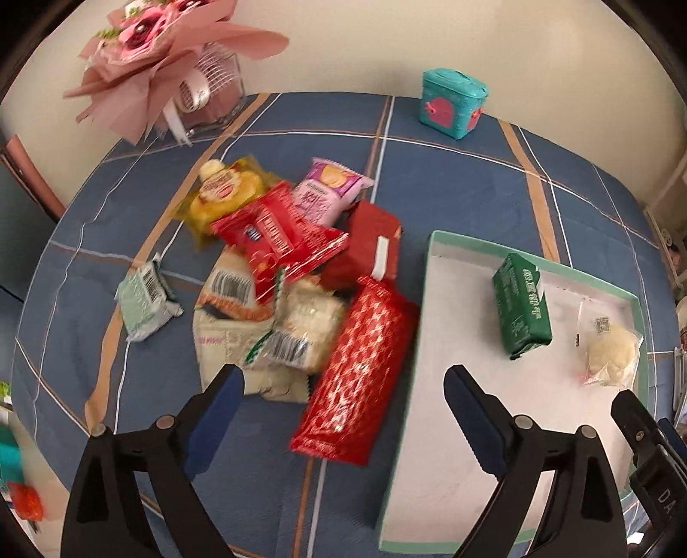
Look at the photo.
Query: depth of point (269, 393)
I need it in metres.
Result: 0.165m
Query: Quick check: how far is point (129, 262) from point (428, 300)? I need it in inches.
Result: 12.3in
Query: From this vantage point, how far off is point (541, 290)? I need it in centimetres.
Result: 15.2cm
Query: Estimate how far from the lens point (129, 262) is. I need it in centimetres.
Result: 22.6cm
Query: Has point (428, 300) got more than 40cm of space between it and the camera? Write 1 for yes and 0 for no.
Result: 0
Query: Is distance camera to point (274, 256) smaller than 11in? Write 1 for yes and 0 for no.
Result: 1
